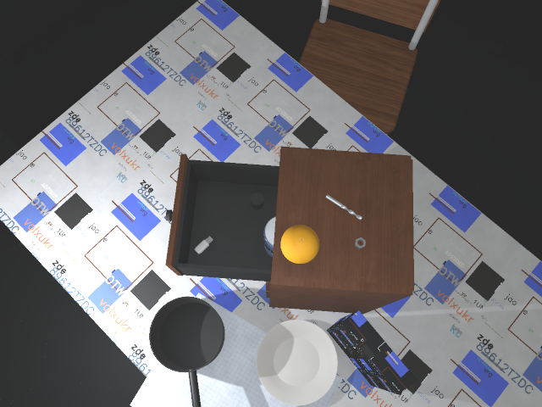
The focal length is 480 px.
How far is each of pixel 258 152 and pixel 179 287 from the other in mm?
505

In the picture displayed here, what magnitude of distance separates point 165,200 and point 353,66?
939 millimetres

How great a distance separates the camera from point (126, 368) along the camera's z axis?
2.022 meters

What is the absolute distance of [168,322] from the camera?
1.428 metres

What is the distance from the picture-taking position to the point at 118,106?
164.1 cm

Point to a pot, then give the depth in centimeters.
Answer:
(187,337), 141.6 centimeters

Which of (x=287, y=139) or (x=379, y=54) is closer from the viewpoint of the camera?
(x=287, y=139)

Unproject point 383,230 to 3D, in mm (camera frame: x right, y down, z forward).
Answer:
(231, 55, 991)

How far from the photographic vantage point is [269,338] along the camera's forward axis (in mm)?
1404

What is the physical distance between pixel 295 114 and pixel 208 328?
75.5cm

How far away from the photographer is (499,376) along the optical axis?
1396mm

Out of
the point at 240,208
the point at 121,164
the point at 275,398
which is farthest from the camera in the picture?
the point at 121,164

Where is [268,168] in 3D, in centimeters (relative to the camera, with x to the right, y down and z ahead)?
(-0.7, -7.9, 107.9)

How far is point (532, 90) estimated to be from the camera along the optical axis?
2.423 metres

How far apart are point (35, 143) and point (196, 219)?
778mm

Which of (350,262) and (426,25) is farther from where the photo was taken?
(426,25)

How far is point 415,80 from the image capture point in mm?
2434

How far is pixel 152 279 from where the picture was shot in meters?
1.470
